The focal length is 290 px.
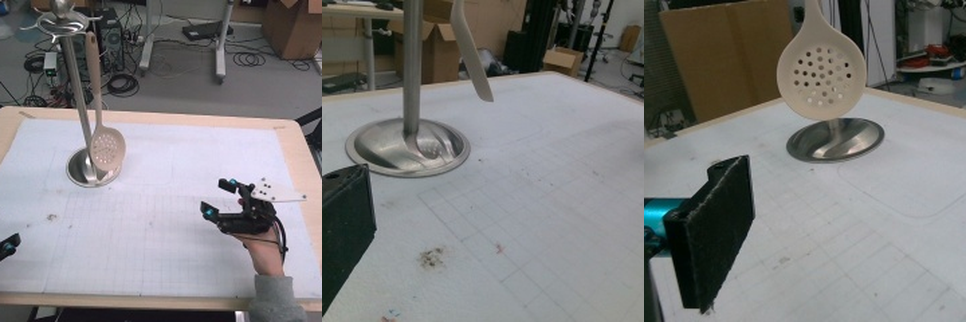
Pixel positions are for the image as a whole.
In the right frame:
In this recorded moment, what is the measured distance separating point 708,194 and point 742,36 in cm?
203.7

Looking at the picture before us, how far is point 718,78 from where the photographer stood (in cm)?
194.4

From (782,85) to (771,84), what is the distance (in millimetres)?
1822

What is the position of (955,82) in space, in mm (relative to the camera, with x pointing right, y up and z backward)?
(1403, 731, -2577)

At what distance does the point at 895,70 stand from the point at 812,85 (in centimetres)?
258.7

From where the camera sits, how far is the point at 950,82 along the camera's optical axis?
2532 mm

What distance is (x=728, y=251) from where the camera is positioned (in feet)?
0.276

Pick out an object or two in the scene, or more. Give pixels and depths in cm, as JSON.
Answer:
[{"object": "spoon", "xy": [821, 70], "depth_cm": 34.0}]

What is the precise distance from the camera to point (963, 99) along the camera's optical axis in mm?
2183

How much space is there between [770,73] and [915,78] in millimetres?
1545

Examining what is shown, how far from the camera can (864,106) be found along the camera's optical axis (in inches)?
21.38

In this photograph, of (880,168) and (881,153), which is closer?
(880,168)

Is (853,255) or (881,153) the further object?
(881,153)

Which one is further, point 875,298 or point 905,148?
point 905,148

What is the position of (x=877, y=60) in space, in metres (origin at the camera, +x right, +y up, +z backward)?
(0.635, 0.865, -2.467)

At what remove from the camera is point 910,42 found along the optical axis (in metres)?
2.939

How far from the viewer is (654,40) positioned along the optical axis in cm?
237.8

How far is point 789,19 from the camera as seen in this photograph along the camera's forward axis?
1.999m
